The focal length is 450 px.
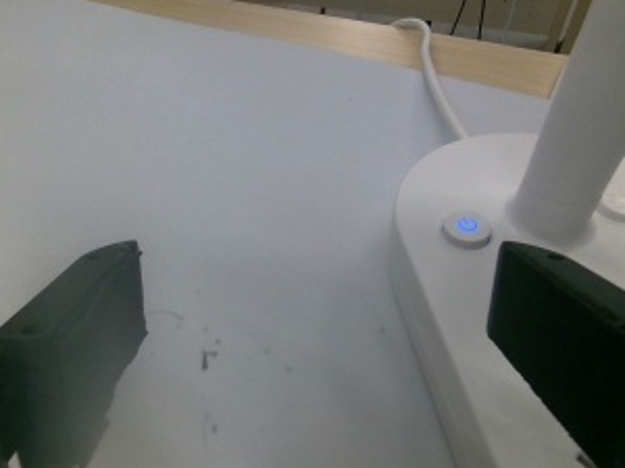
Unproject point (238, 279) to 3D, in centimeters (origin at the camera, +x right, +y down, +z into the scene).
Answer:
(-3.0, 1.9, 18.2)

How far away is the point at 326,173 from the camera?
0.226 metres

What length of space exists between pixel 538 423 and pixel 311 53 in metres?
0.273

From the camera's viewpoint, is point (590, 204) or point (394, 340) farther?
point (394, 340)

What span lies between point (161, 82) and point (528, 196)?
24.6 centimetres

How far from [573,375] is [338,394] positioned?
0.280ft

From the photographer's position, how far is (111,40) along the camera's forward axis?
1.157 feet

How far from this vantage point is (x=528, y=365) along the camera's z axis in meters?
0.086

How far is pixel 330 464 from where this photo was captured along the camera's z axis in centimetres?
13.3

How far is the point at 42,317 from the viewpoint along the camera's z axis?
0.215 ft

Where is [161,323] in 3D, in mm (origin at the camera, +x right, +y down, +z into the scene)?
(-58, 34, 168)

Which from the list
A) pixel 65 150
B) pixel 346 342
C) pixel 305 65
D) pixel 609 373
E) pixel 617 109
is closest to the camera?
pixel 609 373

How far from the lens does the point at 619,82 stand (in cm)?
11.3

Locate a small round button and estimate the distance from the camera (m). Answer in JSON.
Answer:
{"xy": [467, 227], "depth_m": 0.152}

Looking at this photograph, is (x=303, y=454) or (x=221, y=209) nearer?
(x=303, y=454)

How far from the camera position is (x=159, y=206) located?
21.4 centimetres

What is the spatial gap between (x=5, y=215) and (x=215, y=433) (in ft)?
0.527

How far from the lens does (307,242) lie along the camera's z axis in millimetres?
195
